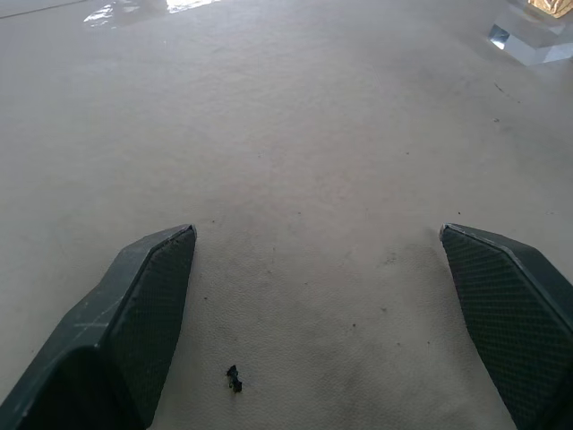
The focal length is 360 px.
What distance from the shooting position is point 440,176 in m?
0.123

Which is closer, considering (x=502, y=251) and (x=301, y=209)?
(x=502, y=251)

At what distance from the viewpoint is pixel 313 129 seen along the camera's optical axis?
13.4 cm

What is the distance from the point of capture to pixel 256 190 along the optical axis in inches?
4.57

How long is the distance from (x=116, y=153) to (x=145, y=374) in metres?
0.084

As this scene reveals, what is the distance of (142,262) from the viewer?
7.3 cm

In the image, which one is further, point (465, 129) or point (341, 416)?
point (465, 129)

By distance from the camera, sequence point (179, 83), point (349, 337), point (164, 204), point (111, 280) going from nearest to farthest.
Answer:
1. point (111, 280)
2. point (349, 337)
3. point (164, 204)
4. point (179, 83)

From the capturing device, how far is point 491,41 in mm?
184

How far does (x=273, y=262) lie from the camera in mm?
100

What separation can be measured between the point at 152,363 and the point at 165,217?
0.050m

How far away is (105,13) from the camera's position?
18.4cm

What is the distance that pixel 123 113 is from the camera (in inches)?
5.33

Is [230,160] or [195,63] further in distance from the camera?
[195,63]

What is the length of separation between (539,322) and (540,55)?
0.166 m

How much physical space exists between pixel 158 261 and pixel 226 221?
3.4 centimetres

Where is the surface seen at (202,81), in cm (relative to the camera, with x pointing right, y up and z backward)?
(-3.5, 5.6, -14.9)

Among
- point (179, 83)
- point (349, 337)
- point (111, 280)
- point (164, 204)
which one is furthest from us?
point (179, 83)

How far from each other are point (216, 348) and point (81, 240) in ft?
0.170

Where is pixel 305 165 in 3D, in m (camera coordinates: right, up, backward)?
(0.007, 0.017, -0.123)

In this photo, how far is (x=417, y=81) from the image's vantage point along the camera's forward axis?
6.11 inches

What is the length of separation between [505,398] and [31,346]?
0.107 metres

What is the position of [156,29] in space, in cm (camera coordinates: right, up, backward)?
(-6.5, 9.3, -17.4)
